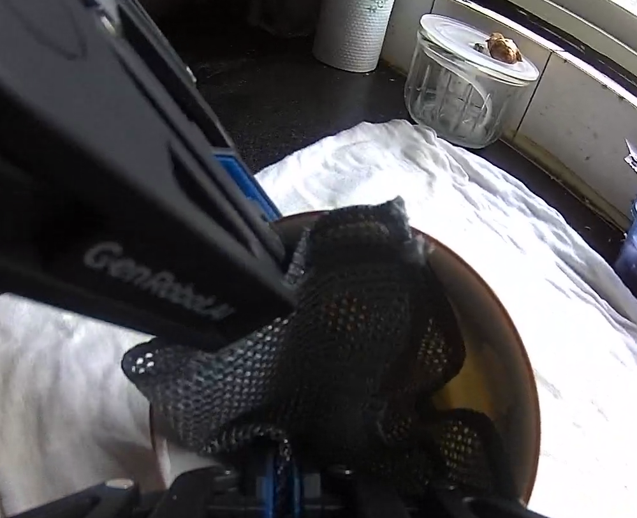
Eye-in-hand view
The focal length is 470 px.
[request] How far from the surface at 301,55 is the bowl located at 500,330?
(a) 0.283 meters (b) 0.420 meters
[reply] b
[request] Tell me how far into the scene the bowl located at 500,330 sits, measured from the camera.
(a) 0.107 meters (b) 0.070 meters
[reply] a
[request] How far off is the surface at 424,108 from whoever took this picture?
(a) 0.367 meters (b) 0.229 meters
[reply] a
[request] Guess how far the surface at 497,135 is from the lens.
(a) 0.213 meters (b) 0.124 meters (c) 0.367 meters
[reply] c
[request] Give me the range from the camera to the surface at 419,390.
(a) 0.050 meters (b) 0.108 meters (c) 0.234 meters (d) 0.510 meters
[reply] b
[request] Is the camera closer to the surface at 79,419 than to the surface at 444,222?
(a) No (b) Yes
[reply] b
